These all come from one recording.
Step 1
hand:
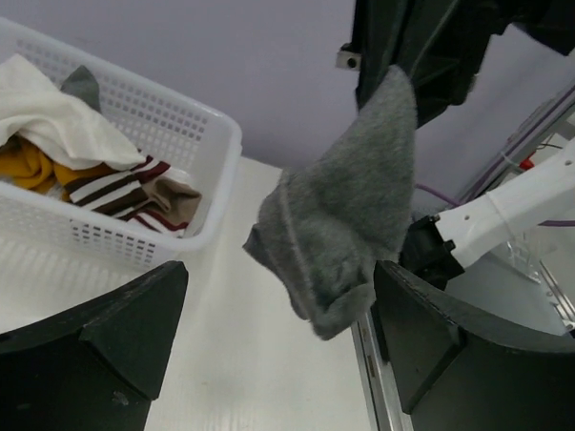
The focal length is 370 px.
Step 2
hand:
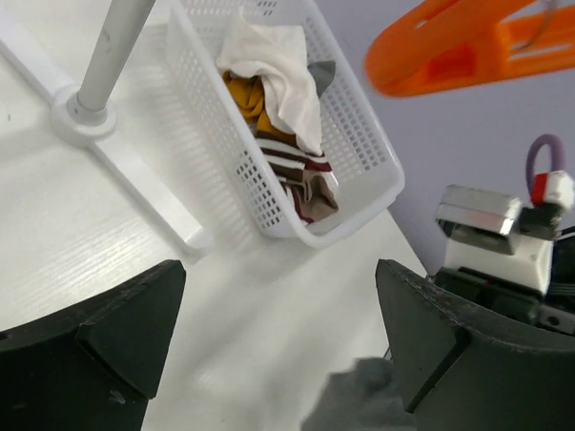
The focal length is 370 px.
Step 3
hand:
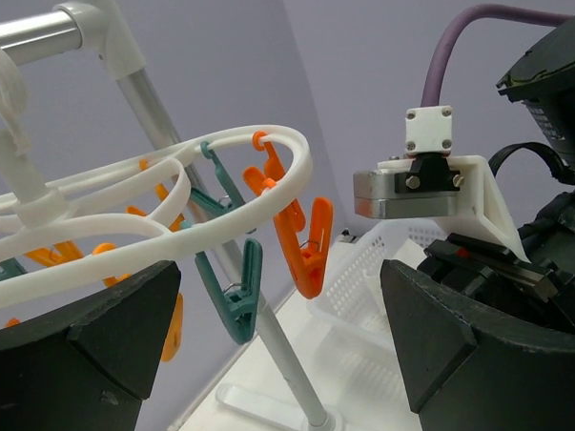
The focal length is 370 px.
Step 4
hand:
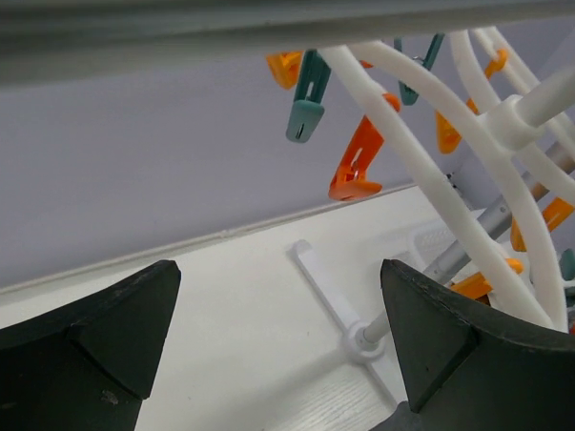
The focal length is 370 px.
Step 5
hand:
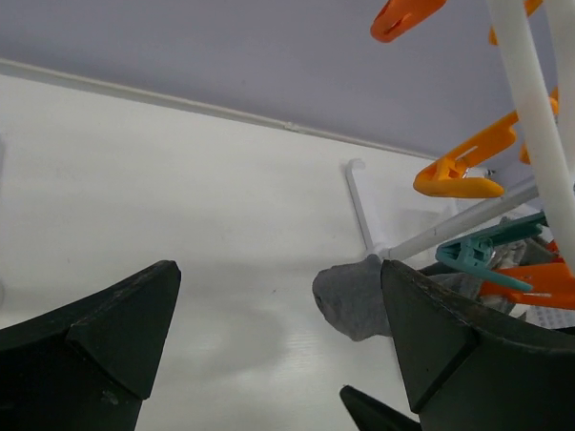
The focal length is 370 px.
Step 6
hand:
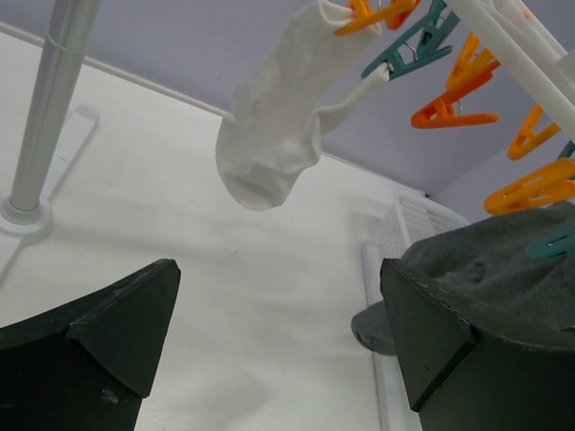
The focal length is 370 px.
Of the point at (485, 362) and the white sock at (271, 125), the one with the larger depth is the white sock at (271, 125).
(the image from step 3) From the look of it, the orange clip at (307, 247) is 21.4 centimeters from the camera.
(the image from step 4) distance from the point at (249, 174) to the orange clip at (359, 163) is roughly 38.4 centimeters
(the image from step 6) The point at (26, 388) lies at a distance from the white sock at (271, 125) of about 27.1 centimeters.
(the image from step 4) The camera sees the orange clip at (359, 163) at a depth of 19.3 centimeters.
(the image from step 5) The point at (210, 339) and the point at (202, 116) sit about 33.7 centimeters from each other.
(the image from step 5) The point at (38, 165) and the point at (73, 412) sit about 46.0 centimeters from each other.
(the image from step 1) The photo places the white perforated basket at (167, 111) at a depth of 52.9 centimeters.
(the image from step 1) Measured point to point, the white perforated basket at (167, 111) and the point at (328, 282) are 46.1 centimeters apart.
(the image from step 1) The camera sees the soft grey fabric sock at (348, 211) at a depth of 14.9 centimeters.
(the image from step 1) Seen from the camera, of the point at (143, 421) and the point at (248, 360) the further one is the point at (248, 360).
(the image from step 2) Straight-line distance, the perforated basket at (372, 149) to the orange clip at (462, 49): 51.1 centimeters.
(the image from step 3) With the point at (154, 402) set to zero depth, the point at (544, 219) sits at -37.3 centimeters.
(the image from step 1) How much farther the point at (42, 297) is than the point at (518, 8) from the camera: 12.7 centimeters.
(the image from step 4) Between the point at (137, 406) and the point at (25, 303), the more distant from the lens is the point at (25, 303).
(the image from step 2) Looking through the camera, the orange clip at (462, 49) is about 8.5 centimeters away.
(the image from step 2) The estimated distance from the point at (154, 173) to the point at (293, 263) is 21.5 centimeters.
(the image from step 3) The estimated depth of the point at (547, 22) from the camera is 22.8 centimeters.
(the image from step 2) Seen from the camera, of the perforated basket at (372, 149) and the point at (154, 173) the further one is the perforated basket at (372, 149).
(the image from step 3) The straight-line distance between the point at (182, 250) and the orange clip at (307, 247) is 7.8 centimeters.
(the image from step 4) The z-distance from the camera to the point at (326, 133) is 56.5 centimeters.
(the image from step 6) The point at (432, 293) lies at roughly 10.1 centimeters from the camera.
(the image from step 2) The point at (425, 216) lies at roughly 72.7 centimeters from the camera.
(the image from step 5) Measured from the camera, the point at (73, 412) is 7.9 centimeters away.
